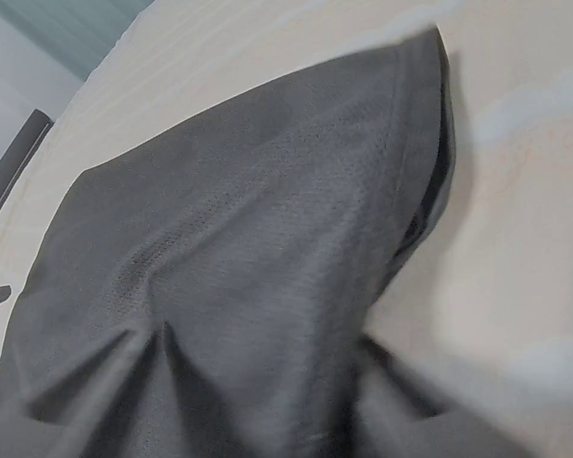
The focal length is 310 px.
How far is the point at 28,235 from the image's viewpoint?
0.392 m

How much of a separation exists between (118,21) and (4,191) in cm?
146.9

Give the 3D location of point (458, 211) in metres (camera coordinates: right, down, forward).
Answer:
(0.051, -0.004, 0.089)

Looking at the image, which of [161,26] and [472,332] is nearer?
[472,332]

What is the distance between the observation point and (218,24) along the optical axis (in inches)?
11.86

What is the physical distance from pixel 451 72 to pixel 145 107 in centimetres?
31.2

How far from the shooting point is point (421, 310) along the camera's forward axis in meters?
0.086

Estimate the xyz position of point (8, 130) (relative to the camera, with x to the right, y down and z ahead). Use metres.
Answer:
(-2.240, -0.705, 1.792)

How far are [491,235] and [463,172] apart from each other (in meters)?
0.022

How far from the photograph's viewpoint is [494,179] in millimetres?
85

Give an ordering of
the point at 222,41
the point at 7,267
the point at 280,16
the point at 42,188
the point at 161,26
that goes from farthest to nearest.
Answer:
1. the point at 161,26
2. the point at 42,188
3. the point at 7,267
4. the point at 222,41
5. the point at 280,16

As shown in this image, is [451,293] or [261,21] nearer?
[451,293]

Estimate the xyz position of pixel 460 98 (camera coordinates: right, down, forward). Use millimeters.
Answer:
(65, -43, 100)

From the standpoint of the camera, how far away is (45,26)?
1.491m

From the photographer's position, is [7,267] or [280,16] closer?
[280,16]

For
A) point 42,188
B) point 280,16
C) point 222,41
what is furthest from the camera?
point 42,188

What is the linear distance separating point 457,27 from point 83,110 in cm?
79.7

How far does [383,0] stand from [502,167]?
0.127 metres

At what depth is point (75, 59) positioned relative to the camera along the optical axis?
180.5 centimetres

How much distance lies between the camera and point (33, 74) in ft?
5.503

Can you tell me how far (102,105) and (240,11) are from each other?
378 millimetres

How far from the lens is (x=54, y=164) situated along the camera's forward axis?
517mm

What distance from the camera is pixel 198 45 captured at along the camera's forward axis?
0.998 feet
